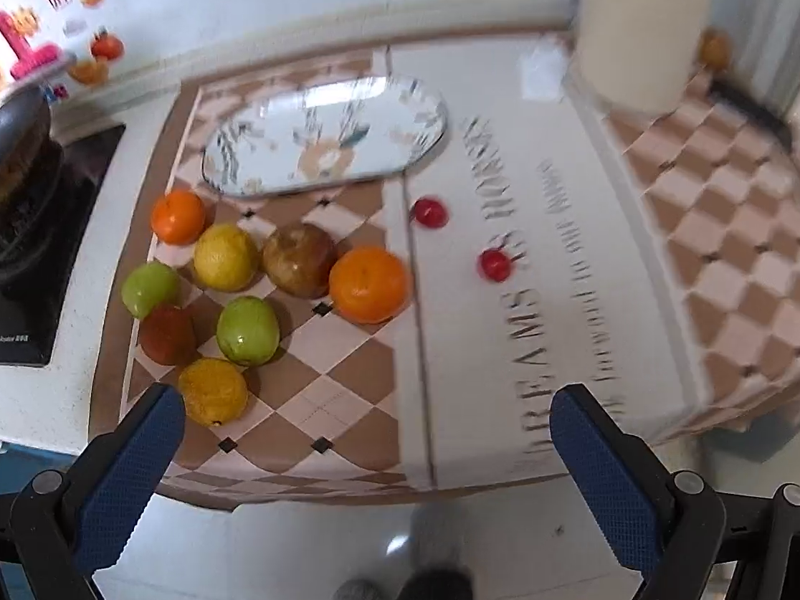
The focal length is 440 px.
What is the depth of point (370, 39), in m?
0.602
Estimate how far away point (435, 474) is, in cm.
32.8
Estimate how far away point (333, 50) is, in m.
0.609
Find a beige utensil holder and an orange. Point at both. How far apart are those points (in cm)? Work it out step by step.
Beige utensil holder: pixel (646, 1), depth: about 33.2 cm
Orange: pixel (367, 279), depth: about 34.9 cm
Gap across the image: about 40.5 cm
Depth gap = 34.9 - 33.2 = 1.7 cm
Total distance = sqrt(gap across the image^2 + depth gap^2) = sqrt(40.5^2 + 1.7^2) = 40.5 cm
